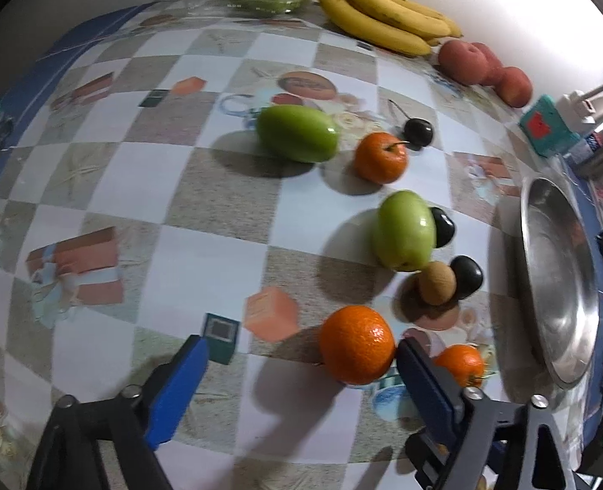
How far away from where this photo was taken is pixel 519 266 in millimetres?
172

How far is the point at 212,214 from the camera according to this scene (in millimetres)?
150

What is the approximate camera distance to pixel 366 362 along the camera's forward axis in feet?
0.334

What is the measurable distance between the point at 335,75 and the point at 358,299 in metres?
0.208

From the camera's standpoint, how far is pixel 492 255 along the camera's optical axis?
0.179m

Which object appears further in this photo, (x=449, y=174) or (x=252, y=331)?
(x=449, y=174)

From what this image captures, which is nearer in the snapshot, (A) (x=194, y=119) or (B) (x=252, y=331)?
(B) (x=252, y=331)

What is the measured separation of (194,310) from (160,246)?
0.044 meters

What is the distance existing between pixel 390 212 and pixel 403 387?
10.4 cm

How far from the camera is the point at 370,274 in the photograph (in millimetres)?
154

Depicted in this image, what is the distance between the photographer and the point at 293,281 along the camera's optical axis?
14.5 centimetres

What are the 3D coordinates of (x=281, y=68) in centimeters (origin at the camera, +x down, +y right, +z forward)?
(-16.8, -1.8, 20.6)

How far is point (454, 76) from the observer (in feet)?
0.866

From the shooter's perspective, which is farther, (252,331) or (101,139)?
(101,139)

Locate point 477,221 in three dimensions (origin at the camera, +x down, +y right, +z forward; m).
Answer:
(-0.023, 0.151, 0.187)

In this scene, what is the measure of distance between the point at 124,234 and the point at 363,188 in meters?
0.161

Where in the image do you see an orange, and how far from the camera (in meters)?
(357, 345), 0.104 meters

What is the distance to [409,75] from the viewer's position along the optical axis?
0.240m
